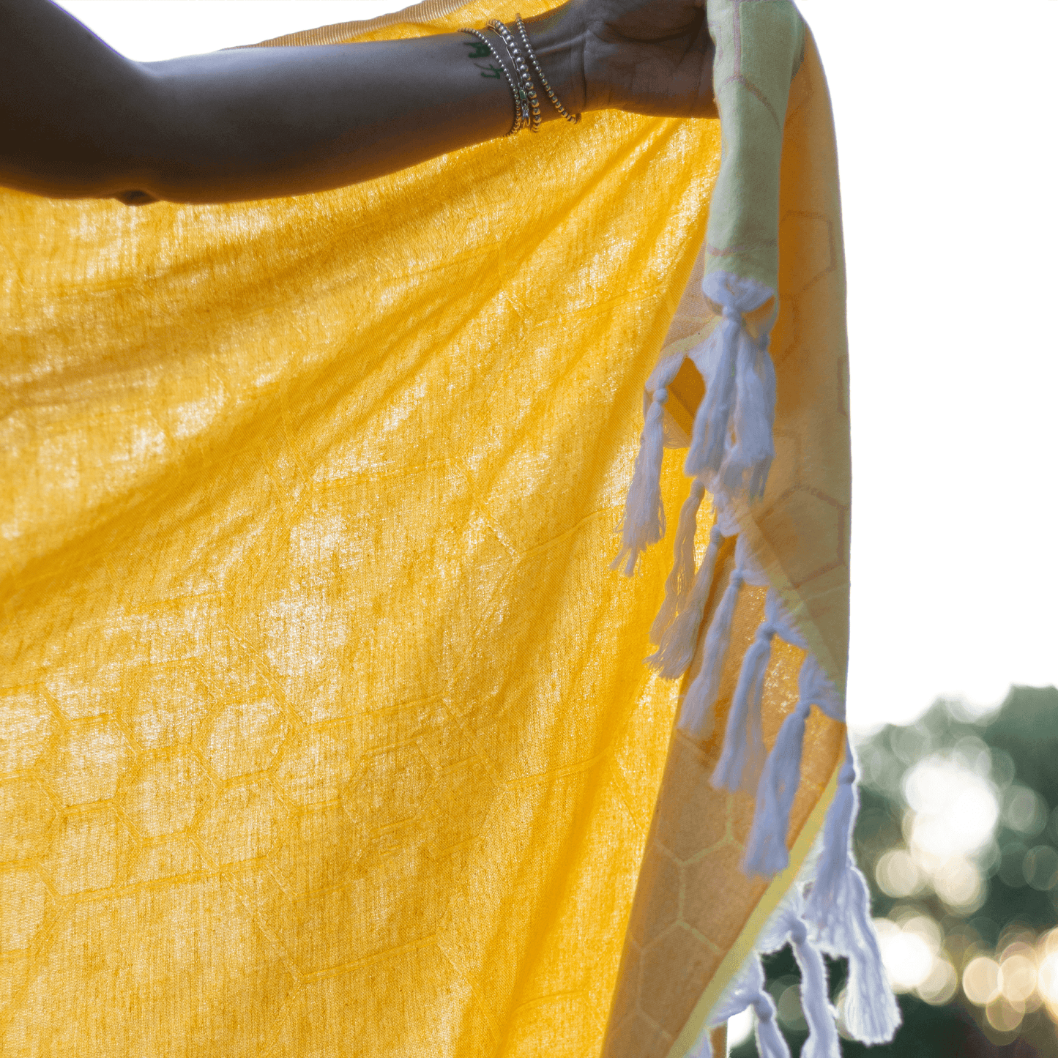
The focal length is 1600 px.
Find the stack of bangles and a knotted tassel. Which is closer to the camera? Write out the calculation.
Stack of bangles: at (520, 75), depth: about 78.3 cm
Knotted tassel: at (851, 919), depth: about 66.4 cm
Comparison: 66.4 < 78.3
Answer: knotted tassel
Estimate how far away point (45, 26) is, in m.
0.688
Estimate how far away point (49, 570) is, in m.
0.769
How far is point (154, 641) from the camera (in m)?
0.793
